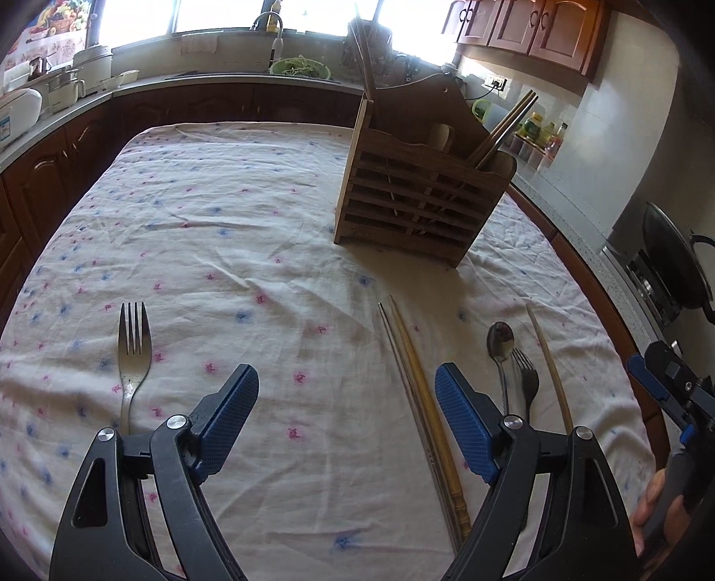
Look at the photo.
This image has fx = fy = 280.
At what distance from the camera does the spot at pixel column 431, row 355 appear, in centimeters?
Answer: 20.2 centimeters
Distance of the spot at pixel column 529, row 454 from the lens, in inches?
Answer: 2.1 inches
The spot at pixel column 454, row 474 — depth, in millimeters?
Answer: 141 millimeters
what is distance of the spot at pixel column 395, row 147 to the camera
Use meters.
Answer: 0.194 meters
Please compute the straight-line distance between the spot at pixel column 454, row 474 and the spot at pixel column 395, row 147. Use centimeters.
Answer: 24.2 centimeters
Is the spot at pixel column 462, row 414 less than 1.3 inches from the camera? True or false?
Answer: false
